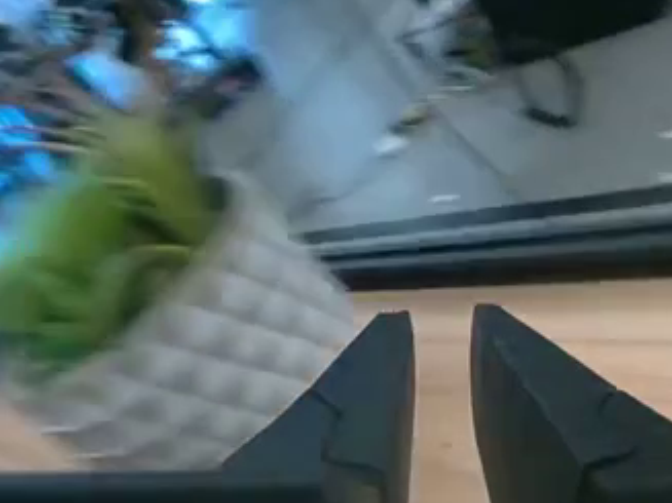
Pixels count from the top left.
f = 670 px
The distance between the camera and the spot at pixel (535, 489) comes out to 3 inches.
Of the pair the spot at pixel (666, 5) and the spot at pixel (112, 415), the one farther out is the spot at pixel (666, 5).
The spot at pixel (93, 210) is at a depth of 11 inches.
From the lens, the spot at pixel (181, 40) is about 177 inches away.
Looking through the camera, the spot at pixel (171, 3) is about 174 inches away.
